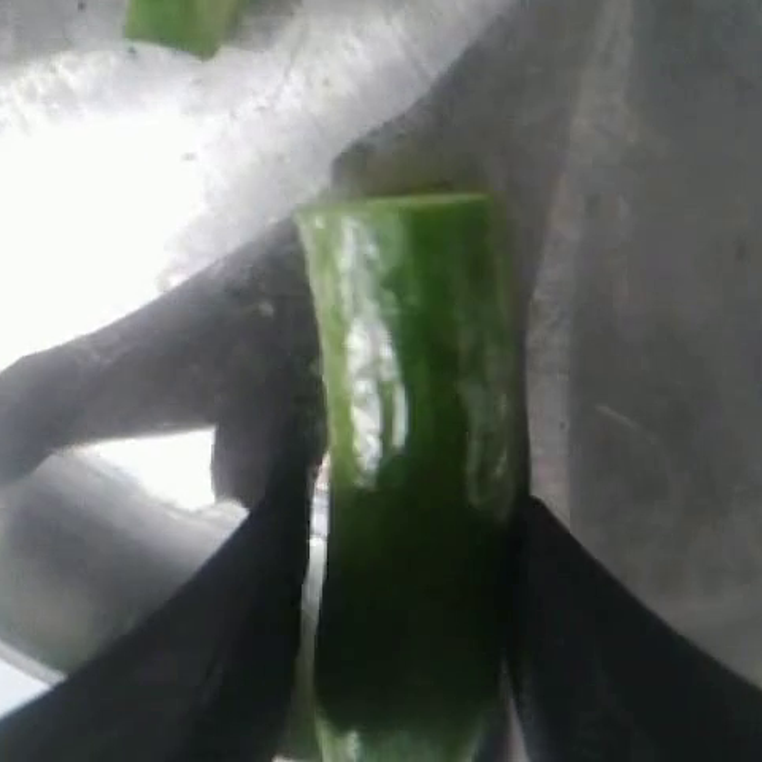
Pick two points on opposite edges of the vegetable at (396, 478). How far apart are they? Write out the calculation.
True size ≈ 2.4 cm
Edges: (330, 481), (517, 475)
Size in the image = √((517 - 330)² + (481 - 475)²) = 187 px
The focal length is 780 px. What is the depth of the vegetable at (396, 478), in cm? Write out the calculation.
Distance from the camera = focal length × true size / size in the image = 780 × 2.4 / 187 = 10.0 cm
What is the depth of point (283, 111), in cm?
10.3
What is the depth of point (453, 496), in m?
0.094
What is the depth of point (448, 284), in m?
0.091
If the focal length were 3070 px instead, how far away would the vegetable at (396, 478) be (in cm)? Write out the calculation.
Distance from the camera = focal length × true size / size in the image = 3070 × 2.4 / 187 = 39.4 cm
